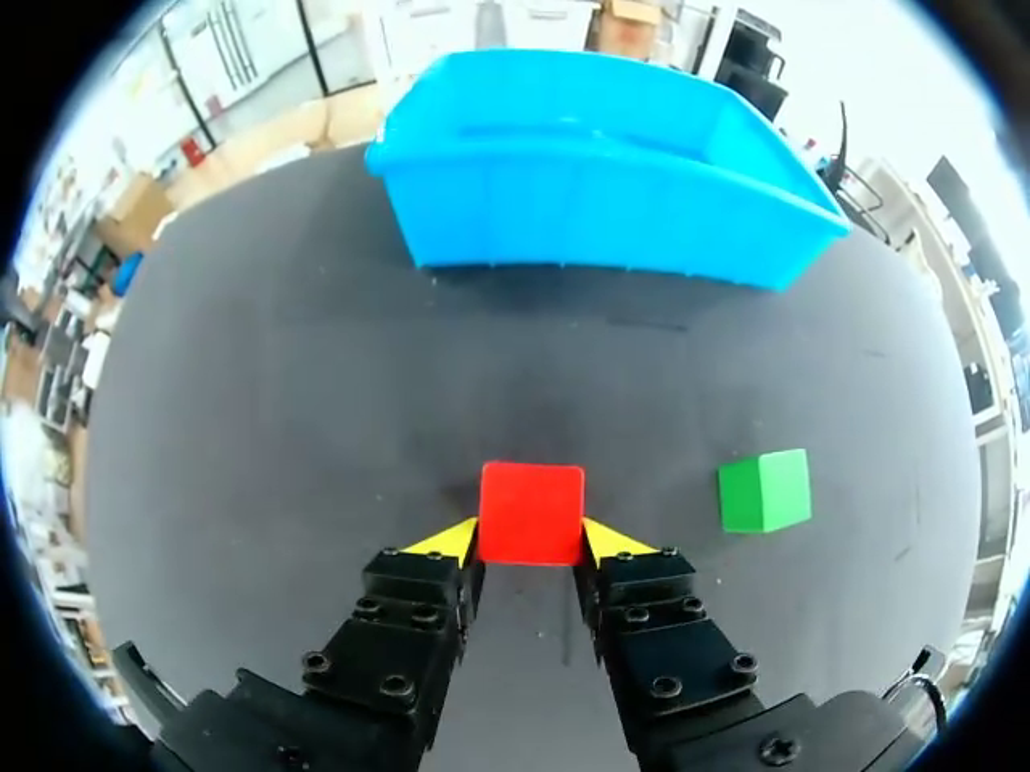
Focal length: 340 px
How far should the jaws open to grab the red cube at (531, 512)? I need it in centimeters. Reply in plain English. The width of the red cube at (531, 512) is 3.2 centimeters.
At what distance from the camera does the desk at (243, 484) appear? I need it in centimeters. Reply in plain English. The distance from the camera to the desk at (243, 484) is 11.6 centimeters.
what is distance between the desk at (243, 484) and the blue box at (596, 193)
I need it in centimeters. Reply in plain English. Measured in 3D, the distance from the desk at (243, 484) to the blue box at (596, 193) is 20.4 centimeters.
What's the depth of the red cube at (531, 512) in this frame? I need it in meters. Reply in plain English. The red cube at (531, 512) sits 0.098 meters from the camera.
